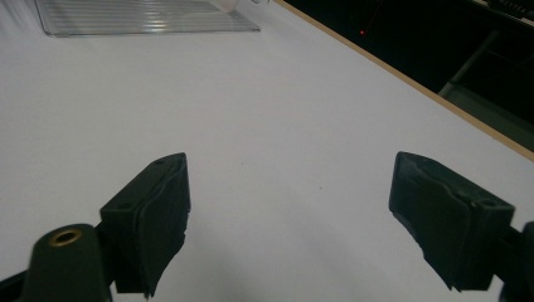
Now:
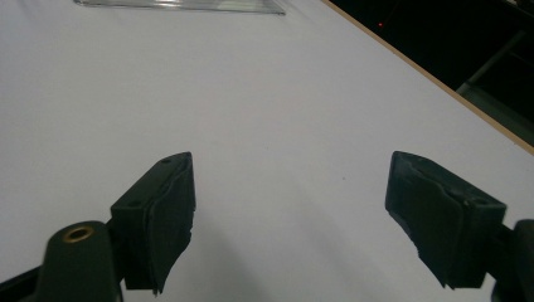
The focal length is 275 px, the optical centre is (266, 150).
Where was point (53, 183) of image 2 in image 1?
[17, 218]
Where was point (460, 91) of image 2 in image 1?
[444, 92]
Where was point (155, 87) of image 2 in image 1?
[127, 112]
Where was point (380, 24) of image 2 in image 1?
[362, 32]
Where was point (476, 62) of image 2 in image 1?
[457, 62]
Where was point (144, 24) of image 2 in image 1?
[116, 50]
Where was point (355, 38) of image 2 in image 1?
[332, 48]
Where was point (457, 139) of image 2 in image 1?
[437, 139]
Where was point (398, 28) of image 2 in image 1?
[379, 34]
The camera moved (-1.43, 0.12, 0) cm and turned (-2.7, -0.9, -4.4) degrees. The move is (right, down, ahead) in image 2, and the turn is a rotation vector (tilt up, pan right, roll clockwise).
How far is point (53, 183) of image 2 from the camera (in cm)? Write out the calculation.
Match in image 1: (17, 218)
Lens distortion: small
Without the rotation = (17, 218) rotated by (2.7, 0.9, 4.4) degrees = (23, 185)
Parallax in x = 23 − 53 = -30 px
Pixels from centre = 23 − 266 = -243 px
Depth = (focal length × move right − pixels from centre × move ahead) ÷ parallax = (275 × (-1.43) − (-243) × 0) ÷ (-30) = (-393.25 − 0) ÷ (-30) = -393.25 ÷ (-30) = 13.1 cm
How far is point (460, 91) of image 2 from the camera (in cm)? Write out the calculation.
Match in image 1: (444, 92)
Lens distortion: small
Without the rotation = (444, 92) rotated by (2.7, 0.9, 4.4) degrees = (457, 92)
Parallax in x = 457 − 460 = -3 px, too small to triangulate
Estimated depth ≈ 140.8 cm
